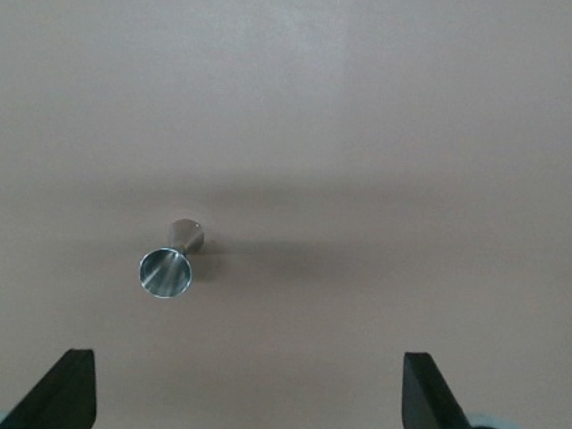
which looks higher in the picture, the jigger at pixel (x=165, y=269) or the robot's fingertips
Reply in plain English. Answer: The jigger at pixel (x=165, y=269) is higher in the picture.
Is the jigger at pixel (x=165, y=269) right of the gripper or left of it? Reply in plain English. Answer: Relative to the end effector, the jigger at pixel (x=165, y=269) falls on the left.
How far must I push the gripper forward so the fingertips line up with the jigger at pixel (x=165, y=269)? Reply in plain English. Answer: The forward offset of the jigger at pixel (x=165, y=269) from the gripper's fingertips along the gripper's pointing direction is 31.8 cm.
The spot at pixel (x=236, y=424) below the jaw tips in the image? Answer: Yes.
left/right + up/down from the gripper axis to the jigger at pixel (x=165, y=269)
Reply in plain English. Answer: The alignment correction needed for the jigger at pixel (x=165, y=269) in gripper coordinates is 10.2 cm left and 6.4 cm down.
